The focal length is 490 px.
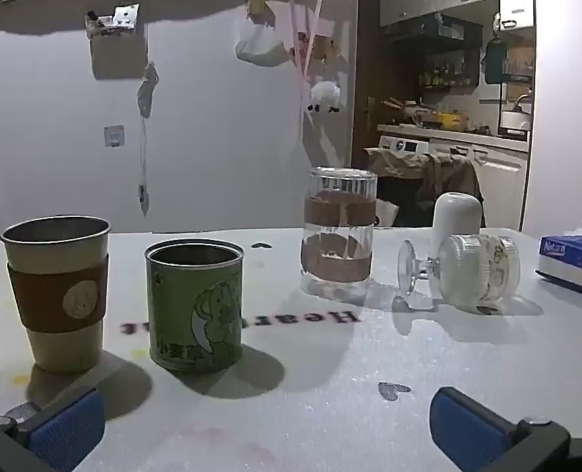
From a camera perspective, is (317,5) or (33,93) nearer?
(33,93)

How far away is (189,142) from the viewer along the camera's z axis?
129.0cm

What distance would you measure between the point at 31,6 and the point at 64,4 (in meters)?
0.094

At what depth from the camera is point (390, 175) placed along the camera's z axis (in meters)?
1.433

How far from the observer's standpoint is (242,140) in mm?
1326

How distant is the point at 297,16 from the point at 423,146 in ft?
5.981

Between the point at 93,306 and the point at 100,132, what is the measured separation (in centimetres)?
101.7

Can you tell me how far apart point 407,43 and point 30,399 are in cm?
347.3

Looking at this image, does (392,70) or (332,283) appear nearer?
(332,283)

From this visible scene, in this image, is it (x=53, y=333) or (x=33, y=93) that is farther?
(x=33, y=93)

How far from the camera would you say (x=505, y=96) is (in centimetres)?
231.4

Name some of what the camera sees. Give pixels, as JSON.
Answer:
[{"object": "stemmed glass cup", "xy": [464, 268]}]

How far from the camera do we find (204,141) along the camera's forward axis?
1.301 m

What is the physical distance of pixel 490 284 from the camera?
0.482 m

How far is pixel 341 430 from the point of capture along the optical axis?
11.21 inches

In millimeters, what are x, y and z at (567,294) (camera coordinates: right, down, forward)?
(348, 67, 549)

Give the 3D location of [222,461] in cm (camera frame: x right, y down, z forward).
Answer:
(-3.7, 12.3, 25.0)

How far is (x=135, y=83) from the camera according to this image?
121.1 centimetres
